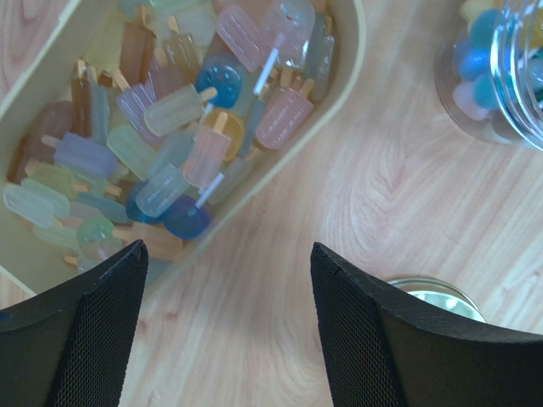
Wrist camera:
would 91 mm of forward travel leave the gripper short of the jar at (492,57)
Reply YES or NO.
NO

